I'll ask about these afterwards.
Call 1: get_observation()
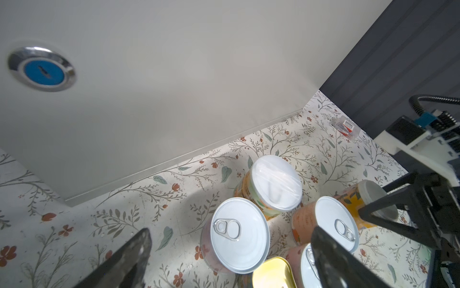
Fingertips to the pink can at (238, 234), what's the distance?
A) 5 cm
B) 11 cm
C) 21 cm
B
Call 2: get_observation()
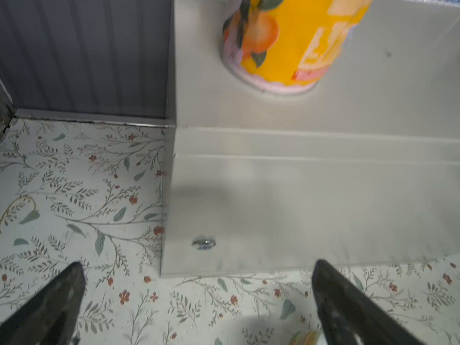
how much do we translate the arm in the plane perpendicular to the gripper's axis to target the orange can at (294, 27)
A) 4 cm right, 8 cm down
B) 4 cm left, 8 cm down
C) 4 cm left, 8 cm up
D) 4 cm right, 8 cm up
D
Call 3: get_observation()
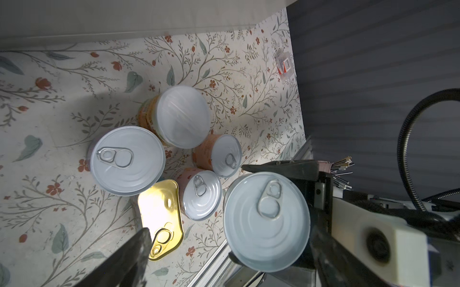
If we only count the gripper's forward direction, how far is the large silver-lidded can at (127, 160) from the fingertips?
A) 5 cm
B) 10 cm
B
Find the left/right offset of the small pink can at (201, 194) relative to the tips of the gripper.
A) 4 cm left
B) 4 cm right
A
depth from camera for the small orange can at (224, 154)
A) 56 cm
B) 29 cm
B
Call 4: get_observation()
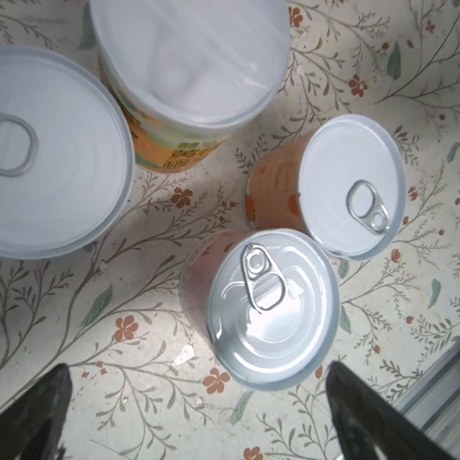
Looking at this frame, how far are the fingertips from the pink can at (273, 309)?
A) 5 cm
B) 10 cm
A
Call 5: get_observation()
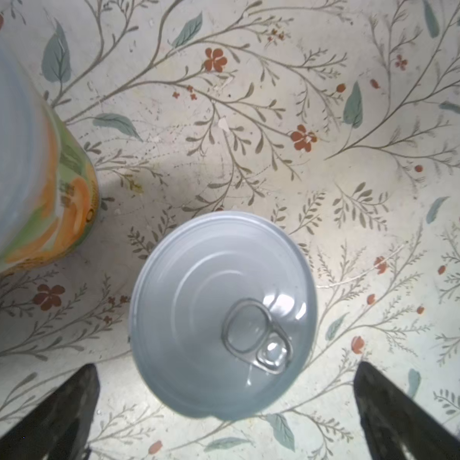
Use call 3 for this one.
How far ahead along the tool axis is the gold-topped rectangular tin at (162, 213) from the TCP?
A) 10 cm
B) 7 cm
A
